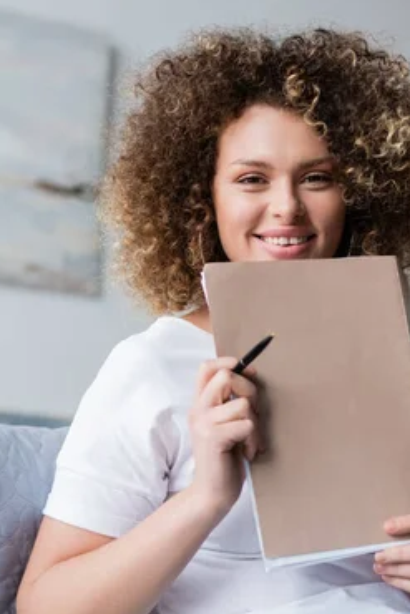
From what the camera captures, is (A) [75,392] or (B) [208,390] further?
(A) [75,392]

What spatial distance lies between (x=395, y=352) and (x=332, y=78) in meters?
0.43

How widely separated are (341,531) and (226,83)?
545 millimetres

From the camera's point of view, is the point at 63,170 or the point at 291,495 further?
the point at 63,170

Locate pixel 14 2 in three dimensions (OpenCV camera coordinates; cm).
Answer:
(-47, -75, 275)

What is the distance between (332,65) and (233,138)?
0.16m

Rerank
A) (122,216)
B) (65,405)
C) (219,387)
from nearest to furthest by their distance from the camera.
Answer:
(219,387), (122,216), (65,405)

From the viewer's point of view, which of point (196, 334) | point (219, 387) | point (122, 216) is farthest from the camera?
point (122, 216)

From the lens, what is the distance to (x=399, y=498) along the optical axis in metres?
0.87

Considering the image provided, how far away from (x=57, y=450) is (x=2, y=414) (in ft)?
4.84

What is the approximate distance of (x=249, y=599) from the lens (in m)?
0.91

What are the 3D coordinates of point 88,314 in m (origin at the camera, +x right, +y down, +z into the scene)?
(-0.29, 0.02, 2.74)

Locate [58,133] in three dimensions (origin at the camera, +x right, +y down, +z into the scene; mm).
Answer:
(-362, -429, 2763)

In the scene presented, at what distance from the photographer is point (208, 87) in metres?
1.20

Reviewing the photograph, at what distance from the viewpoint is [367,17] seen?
10.4ft

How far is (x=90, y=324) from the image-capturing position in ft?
8.98

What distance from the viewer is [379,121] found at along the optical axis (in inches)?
47.6

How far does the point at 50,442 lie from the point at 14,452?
0.16 feet

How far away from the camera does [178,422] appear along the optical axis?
3.21ft

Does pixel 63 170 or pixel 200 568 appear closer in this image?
pixel 200 568

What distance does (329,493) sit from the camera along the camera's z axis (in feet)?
2.78

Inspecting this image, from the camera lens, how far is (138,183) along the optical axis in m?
1.29

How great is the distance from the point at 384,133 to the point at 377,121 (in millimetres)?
14
